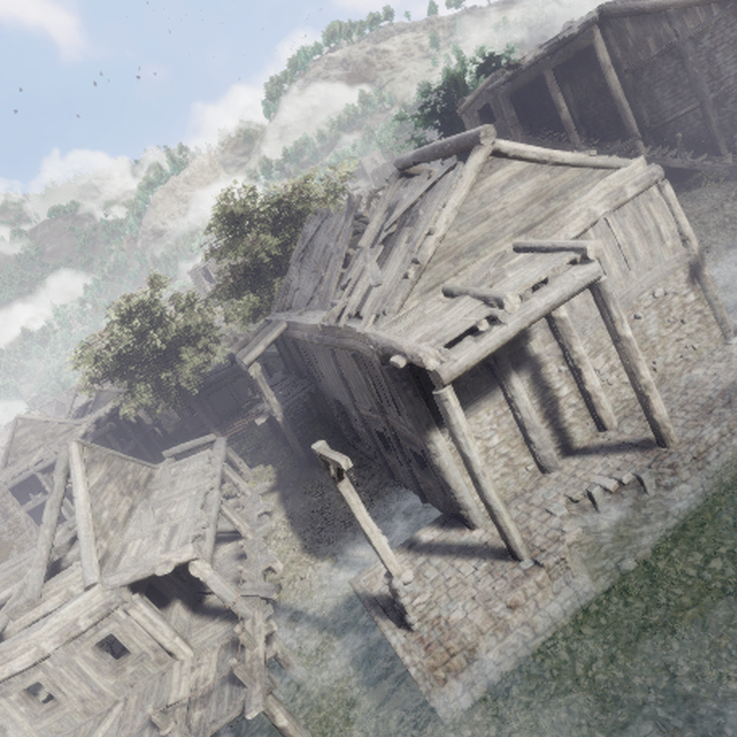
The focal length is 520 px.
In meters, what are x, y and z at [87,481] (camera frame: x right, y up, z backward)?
(-8.46, -3.42, -14.56)

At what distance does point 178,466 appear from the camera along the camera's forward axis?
20.4m

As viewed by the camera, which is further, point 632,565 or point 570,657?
point 632,565

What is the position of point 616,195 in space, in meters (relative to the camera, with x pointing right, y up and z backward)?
(6.50, 4.49, -14.87)

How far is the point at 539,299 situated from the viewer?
38.5ft

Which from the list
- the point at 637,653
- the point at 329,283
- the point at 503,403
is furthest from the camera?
the point at 329,283

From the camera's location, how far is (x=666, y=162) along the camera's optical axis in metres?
26.4

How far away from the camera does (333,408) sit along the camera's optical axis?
71.2 feet

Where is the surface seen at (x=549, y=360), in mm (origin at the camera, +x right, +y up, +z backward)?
(4776, 138, -14463)

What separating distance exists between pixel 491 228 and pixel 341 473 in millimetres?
7516

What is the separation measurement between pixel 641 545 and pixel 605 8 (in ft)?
84.9

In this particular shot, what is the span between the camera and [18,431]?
38.0 m

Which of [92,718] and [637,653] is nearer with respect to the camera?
[637,653]

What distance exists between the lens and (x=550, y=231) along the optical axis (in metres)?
14.4

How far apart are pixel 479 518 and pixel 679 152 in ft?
71.0

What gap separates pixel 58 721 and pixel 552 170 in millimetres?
19494

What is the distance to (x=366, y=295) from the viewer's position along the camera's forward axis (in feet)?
46.4

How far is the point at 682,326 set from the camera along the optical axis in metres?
16.1

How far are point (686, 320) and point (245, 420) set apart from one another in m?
26.7

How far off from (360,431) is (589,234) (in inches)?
376

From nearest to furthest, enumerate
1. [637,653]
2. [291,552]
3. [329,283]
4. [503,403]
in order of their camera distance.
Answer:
1. [637,653]
2. [503,403]
3. [291,552]
4. [329,283]

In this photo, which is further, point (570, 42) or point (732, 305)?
point (570, 42)

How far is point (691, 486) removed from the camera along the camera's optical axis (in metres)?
12.5
